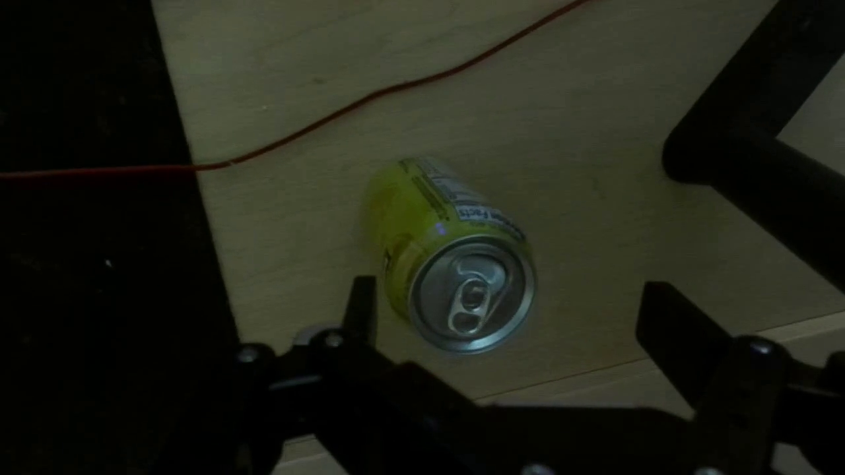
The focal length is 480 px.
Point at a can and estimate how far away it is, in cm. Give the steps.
Position in the image: (455, 260)
Edge pixels: (395, 311), (488, 202)
Size in the image = √((488 − 395)² + (311 − 202)²) = 143 px
True size ≈ 5.9 cm
Distance from the camera = focal length × true size / size in the image = 480 × 5.9 / 143 = 19.8 cm
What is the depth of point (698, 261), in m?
0.359
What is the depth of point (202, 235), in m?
0.290
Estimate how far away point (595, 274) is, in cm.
34.8
